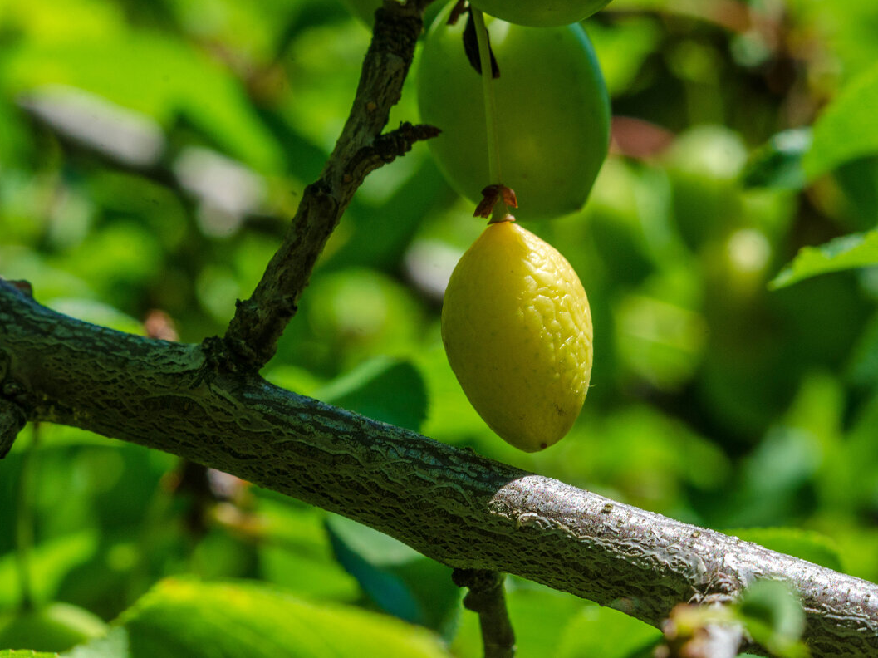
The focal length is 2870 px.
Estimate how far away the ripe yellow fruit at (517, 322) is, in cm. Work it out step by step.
Endpoints: (517, 224), (517, 449)
True size: about 2.3 cm
Apparent size = 449 - 224 = 225 px
Distance = focal length * true size / apparent size = 2870 * 2.3 / 225 = 29.3 cm
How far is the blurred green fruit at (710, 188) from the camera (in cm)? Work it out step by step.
Endpoints: (697, 126), (697, 252)
True size: about 2.4 cm
Apparent size = 252 - 126 = 126 px
Distance = focal length * true size / apparent size = 2870 * 2.4 / 126 = 54.7 cm
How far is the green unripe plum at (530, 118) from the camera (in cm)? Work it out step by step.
Endpoints: (517, 25), (517, 219)
True size: about 2.1 cm
Apparent size = 219 - 25 = 194 px
Distance = focal length * true size / apparent size = 2870 * 2.1 / 194 = 31.1 cm
